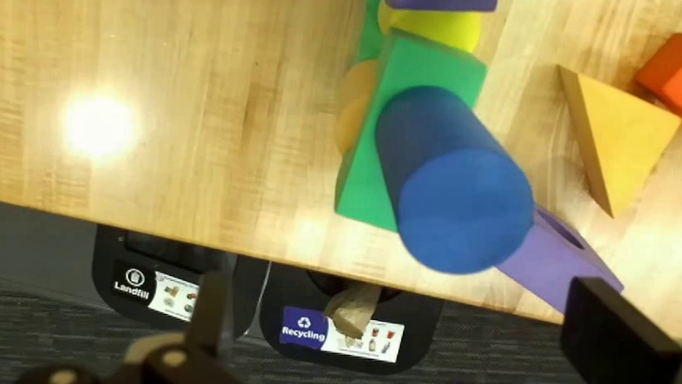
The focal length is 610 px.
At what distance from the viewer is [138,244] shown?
1.022 meters

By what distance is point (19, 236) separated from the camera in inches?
61.91

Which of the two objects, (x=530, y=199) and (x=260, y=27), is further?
(x=260, y=27)

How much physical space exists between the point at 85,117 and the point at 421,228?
13.65 inches

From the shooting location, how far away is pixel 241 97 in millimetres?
434

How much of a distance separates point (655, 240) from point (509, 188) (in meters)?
0.350

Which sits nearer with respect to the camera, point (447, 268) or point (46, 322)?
point (447, 268)

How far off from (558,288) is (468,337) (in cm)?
137.9

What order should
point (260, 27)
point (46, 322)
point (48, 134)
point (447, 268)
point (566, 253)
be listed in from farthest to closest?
point (46, 322)
point (48, 134)
point (260, 27)
point (566, 253)
point (447, 268)

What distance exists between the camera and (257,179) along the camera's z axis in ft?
1.494

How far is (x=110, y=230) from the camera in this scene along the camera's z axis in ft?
3.319

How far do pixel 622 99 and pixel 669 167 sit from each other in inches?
3.54

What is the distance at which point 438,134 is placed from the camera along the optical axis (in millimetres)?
186

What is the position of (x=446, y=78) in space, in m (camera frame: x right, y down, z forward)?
(0.039, -0.043, 0.238)

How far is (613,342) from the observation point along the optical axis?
0.463 ft

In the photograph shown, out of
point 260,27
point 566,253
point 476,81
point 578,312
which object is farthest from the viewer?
point 260,27

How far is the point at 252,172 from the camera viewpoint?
1.488ft

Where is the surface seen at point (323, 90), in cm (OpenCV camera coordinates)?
(-1.3, -7.1, 43.2)

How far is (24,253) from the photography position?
158.7 cm

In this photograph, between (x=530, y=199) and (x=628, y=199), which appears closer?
(x=530, y=199)

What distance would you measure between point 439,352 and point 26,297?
46.57 inches

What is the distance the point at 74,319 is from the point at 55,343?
0.375ft

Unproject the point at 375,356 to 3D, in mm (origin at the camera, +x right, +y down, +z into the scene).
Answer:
(62, 298, 1095)
